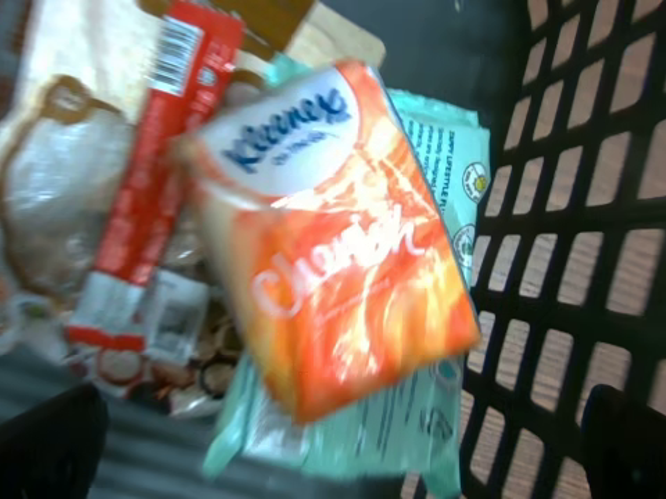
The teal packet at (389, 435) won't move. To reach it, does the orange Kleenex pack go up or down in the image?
Down
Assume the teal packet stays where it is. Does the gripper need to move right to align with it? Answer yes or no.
Yes
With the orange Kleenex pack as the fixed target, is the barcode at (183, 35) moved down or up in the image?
Down
